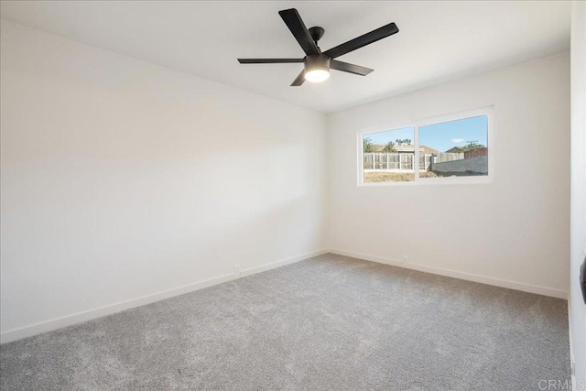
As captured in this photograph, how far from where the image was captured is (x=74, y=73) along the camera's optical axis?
2.42 meters

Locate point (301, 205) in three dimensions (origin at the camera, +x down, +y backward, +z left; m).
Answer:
(0.17, -4.48, -0.15)

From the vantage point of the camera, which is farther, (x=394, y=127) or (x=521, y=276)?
(x=394, y=127)

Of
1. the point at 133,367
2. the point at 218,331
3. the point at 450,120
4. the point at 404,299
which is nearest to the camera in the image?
the point at 133,367

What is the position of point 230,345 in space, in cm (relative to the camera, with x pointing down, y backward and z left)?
(117, -204, 49)

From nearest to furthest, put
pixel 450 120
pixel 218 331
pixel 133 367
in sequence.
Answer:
pixel 133 367 < pixel 218 331 < pixel 450 120

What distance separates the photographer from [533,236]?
2.89 metres

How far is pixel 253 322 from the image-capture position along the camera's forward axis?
2.39m

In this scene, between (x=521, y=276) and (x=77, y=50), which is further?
(x=521, y=276)

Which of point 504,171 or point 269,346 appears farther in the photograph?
point 504,171

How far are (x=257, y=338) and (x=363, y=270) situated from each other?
2.16 metres

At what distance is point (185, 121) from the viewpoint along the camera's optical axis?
312cm

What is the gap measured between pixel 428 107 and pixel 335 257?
2738 mm

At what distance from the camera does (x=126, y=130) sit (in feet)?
8.87

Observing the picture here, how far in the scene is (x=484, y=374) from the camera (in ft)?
5.55

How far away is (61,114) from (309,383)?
2.98m

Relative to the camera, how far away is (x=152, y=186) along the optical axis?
2875mm

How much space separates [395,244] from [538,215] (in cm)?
171

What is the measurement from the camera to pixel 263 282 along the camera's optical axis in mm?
3418

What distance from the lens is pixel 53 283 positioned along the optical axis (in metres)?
2.33

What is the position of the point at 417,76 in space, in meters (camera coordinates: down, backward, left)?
(-1.48, -3.26, -1.54)

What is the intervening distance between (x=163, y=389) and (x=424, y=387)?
5.21ft

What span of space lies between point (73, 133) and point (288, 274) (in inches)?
114
